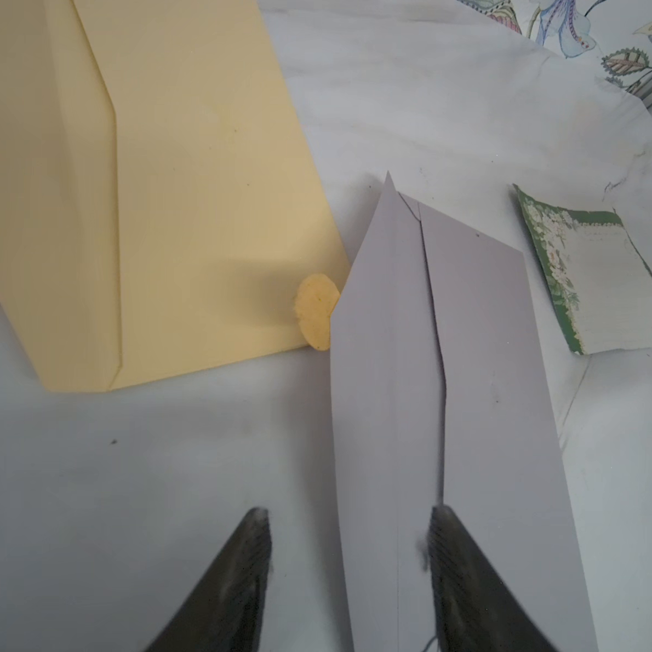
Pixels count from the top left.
**Depth reading at the green-bordered envelope, in centimeters?**
29.6 centimetres

**What lateral offset do the fingertips have to make up to be aligned with the green-bordered envelope, in centimeters?**
Right by 21.1 centimetres

